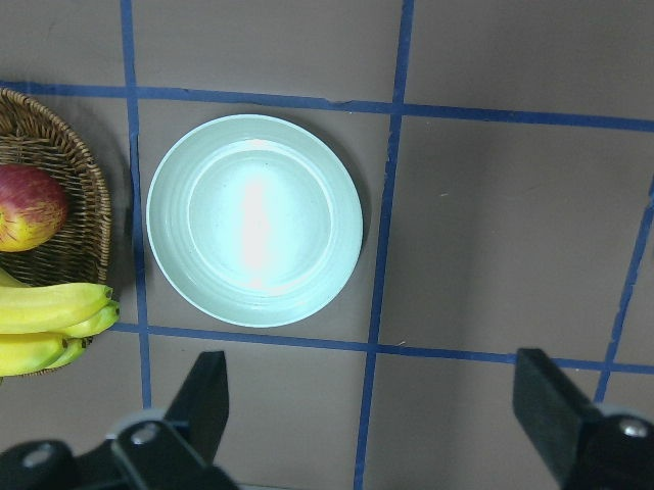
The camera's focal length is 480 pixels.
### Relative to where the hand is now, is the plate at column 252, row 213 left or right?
Confirmed: left.

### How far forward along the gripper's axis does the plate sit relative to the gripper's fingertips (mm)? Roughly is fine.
292 millimeters.

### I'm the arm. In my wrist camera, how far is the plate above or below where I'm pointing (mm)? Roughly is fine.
Looks like 6 millimeters up.

